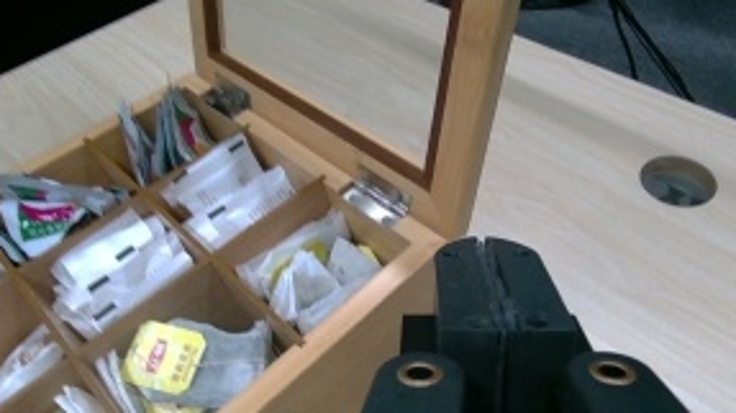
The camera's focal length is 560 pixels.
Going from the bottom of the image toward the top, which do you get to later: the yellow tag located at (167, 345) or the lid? the lid
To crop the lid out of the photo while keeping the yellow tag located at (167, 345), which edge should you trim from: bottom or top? top
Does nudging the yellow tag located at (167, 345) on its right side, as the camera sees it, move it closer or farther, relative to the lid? farther
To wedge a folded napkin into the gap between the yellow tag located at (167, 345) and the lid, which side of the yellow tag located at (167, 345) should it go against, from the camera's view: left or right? right
